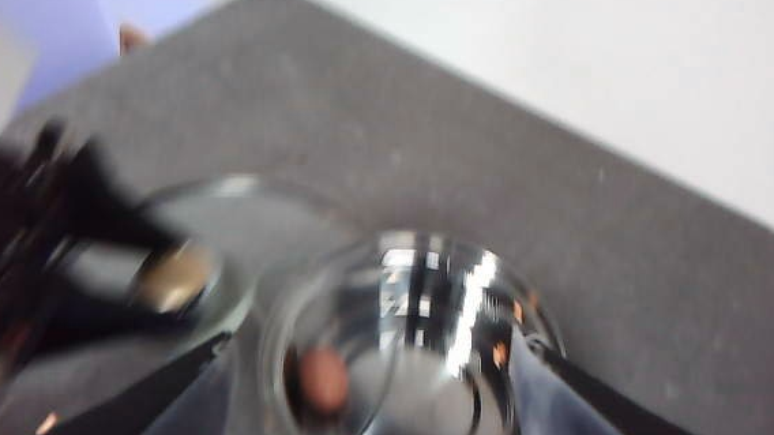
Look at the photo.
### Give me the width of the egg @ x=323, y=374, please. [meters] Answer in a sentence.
The width across the egg @ x=323, y=374 works out to 0.04m.

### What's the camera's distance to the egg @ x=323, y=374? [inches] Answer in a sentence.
The camera sees the egg @ x=323, y=374 at a depth of 20in.

